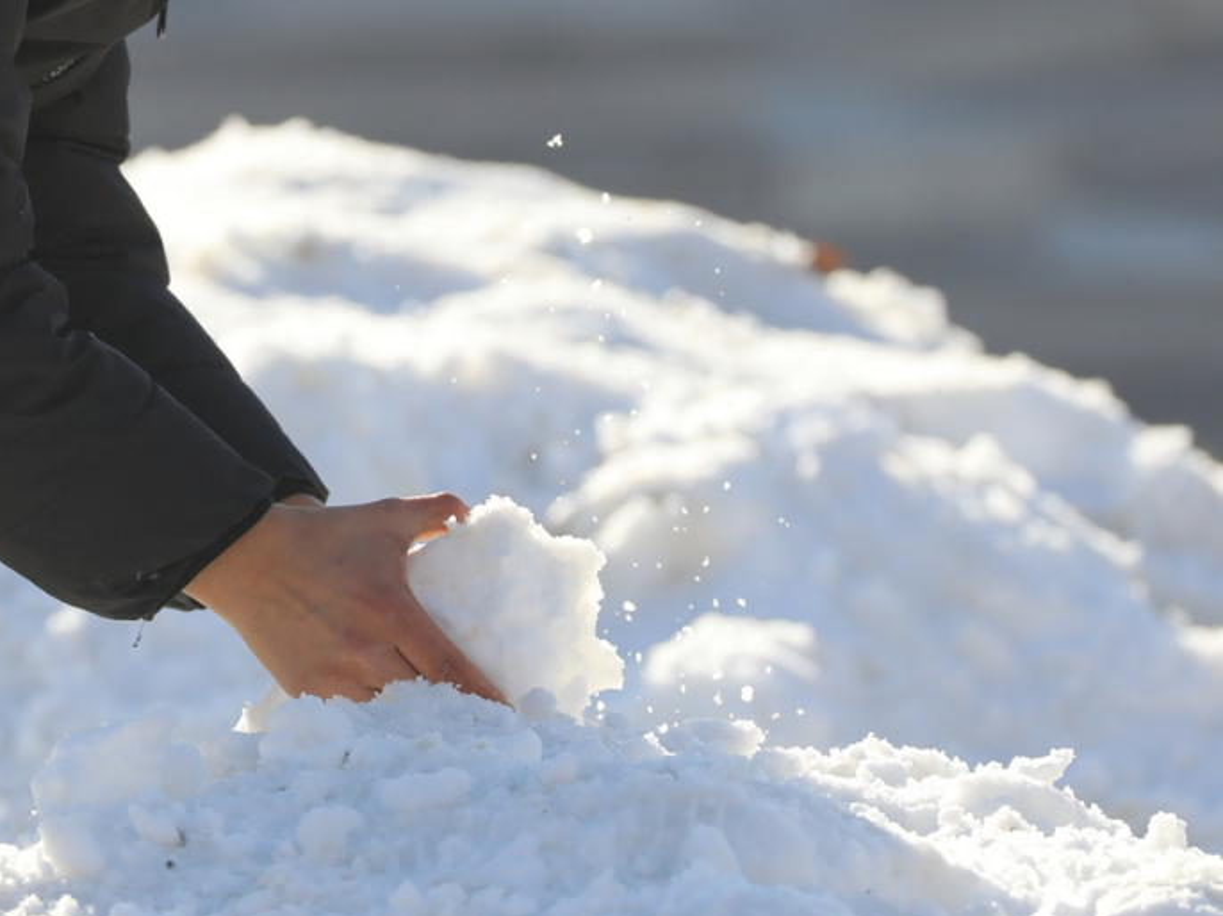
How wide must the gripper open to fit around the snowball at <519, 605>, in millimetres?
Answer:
About 105 millimetres
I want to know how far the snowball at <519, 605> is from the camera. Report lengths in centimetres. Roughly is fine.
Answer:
About 117 centimetres
